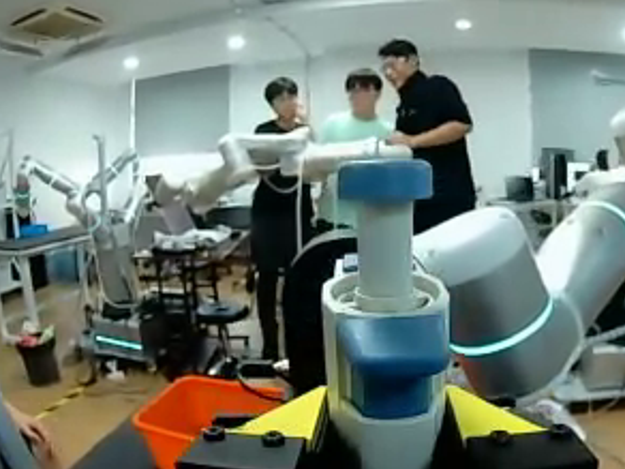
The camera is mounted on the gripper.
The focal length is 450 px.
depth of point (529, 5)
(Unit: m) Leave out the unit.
3.22

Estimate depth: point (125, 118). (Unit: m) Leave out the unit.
6.20

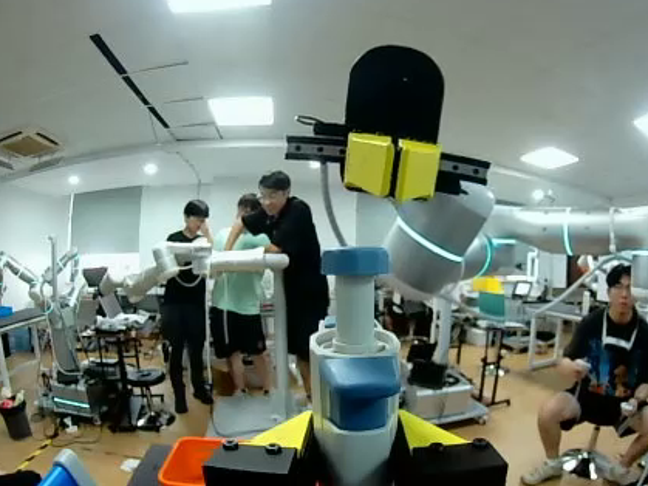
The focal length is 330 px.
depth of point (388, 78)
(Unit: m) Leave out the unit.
0.20

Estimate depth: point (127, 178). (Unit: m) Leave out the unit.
4.57

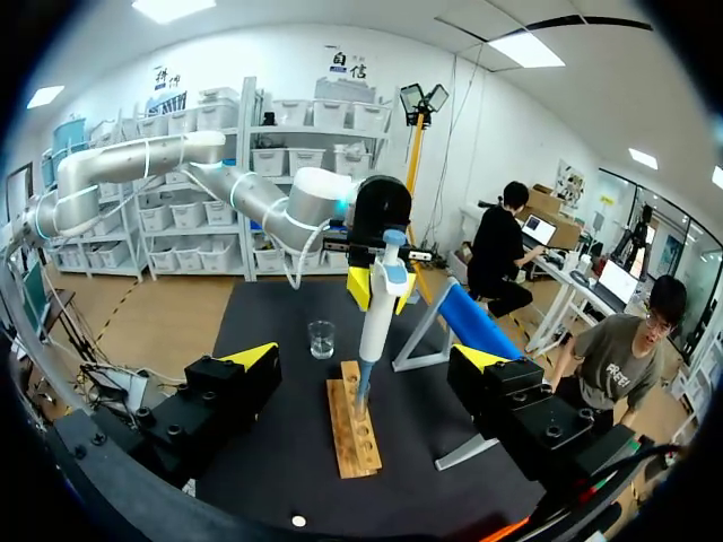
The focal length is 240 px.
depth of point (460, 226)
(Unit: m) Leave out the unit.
2.94

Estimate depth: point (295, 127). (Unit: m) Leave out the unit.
1.54

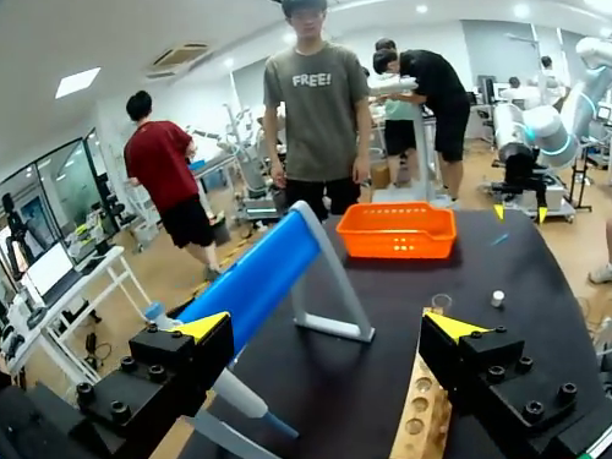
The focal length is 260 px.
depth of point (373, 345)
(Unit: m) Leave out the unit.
0.43

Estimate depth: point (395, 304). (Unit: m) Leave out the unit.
0.50

